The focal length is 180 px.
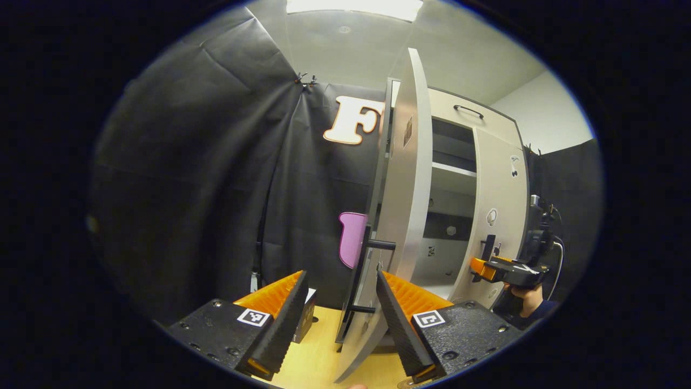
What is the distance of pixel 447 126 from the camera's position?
1.264 ft

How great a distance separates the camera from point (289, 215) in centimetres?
61.9

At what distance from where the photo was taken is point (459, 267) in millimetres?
546

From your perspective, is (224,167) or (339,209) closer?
(224,167)

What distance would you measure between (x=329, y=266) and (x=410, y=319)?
644 mm

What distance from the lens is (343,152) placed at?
67.2 cm

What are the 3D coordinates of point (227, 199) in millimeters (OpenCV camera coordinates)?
(-329, 5, 402)

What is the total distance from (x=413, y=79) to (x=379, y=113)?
61.0cm

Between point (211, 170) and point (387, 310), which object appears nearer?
point (387, 310)

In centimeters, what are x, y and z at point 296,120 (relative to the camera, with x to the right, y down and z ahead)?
(-20.7, -37.4, 65.5)

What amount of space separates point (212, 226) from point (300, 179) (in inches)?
14.89

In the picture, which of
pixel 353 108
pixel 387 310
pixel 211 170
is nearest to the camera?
pixel 387 310

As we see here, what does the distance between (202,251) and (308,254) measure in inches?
16.26

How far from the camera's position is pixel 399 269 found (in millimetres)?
115

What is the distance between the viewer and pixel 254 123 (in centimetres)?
43.3

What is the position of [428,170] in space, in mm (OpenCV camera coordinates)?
(63, -22, 117)

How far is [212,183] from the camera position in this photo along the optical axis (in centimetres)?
33.8

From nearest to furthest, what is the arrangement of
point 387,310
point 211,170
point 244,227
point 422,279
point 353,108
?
point 387,310
point 211,170
point 244,227
point 422,279
point 353,108

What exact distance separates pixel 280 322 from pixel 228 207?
0.461m

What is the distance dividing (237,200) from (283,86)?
0.545 metres

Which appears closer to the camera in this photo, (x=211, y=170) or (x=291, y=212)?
(x=211, y=170)

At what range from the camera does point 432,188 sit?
62.2cm

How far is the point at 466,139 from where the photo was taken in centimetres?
42.7
